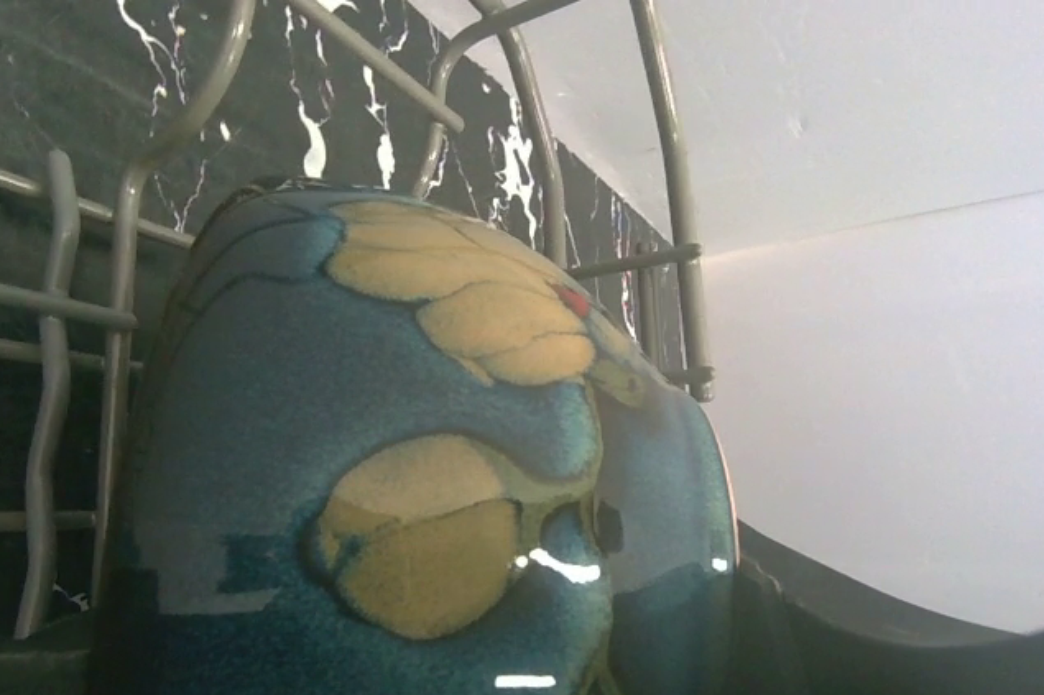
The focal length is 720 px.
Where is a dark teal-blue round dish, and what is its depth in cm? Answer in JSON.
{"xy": [423, 557], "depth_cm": 7.1}
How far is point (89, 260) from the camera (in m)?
0.136
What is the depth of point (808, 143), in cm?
39.1
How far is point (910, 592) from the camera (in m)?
0.477
